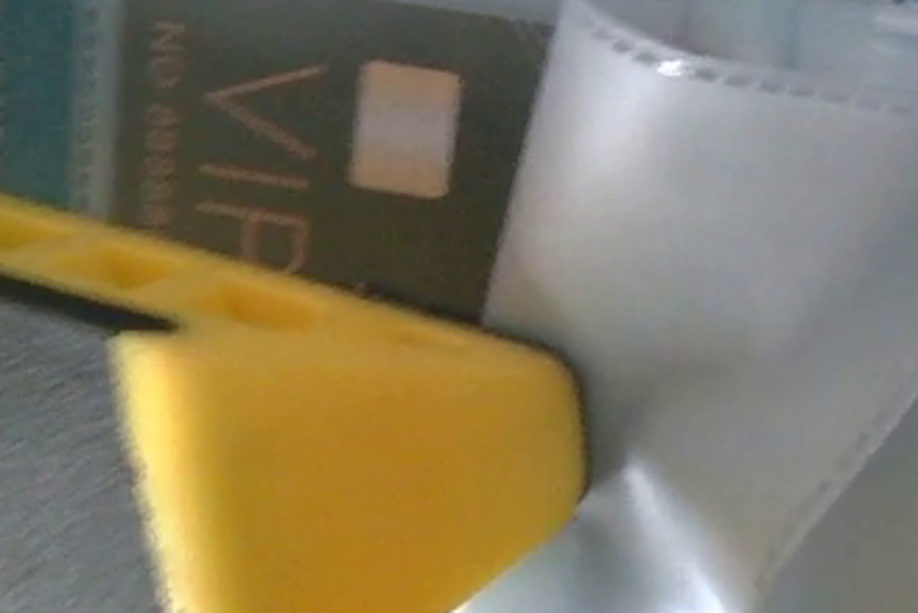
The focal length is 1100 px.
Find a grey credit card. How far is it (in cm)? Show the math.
Location: (303, 130)
Endpoints: (117, 94), (512, 173)
Span in the image = √((512 - 117)² + (173 - 94)²) = 403 px
Actual span ≈ 3.6 cm
Depth = focal length · actual span / span in the image = 1100 · 3.6 / 403 = 9.8 cm
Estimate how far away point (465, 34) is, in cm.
9.0
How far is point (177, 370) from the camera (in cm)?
7.3
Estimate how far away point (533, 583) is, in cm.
11.3
